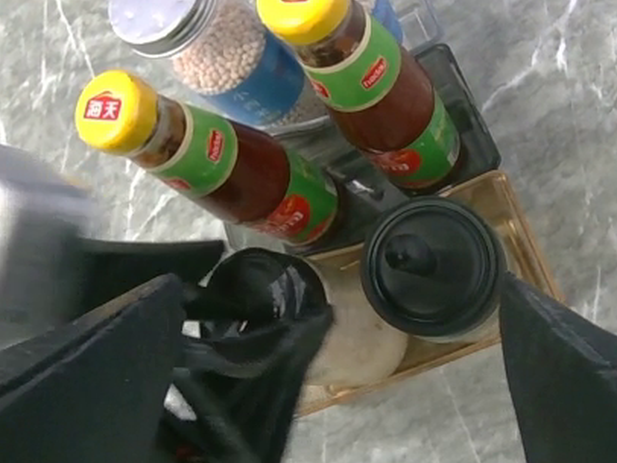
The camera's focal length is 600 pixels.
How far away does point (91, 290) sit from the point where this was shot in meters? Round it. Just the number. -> 0.24
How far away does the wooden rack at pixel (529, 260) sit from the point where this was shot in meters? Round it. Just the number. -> 0.34
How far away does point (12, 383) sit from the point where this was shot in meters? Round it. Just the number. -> 0.09
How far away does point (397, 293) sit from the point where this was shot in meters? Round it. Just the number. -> 0.26
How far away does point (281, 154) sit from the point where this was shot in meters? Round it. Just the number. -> 0.32
